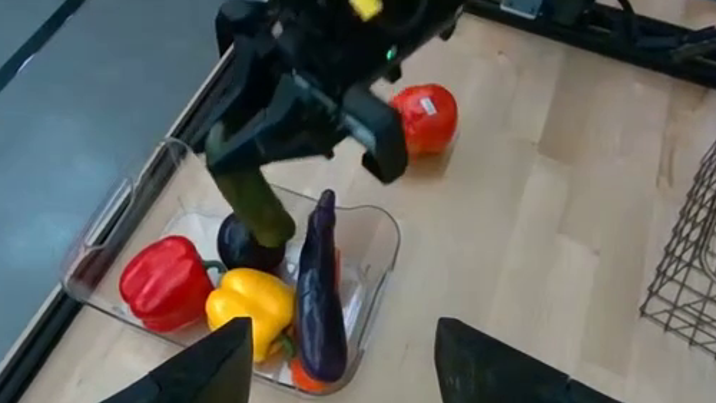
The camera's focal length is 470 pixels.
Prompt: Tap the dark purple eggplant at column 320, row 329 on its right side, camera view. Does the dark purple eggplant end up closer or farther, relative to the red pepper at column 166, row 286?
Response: closer

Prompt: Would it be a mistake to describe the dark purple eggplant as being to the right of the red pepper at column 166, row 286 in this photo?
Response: no

